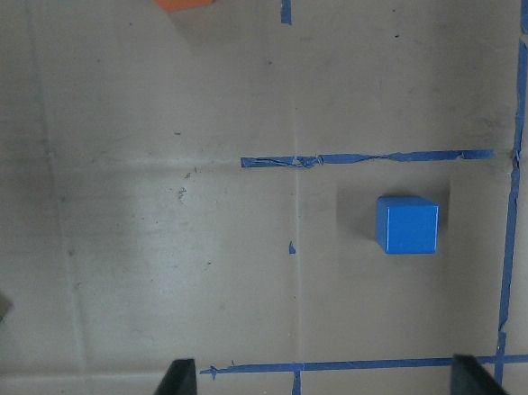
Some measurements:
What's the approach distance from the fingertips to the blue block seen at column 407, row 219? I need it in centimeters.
24.5 centimeters.
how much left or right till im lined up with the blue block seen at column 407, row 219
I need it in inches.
Right: 3.9 inches.
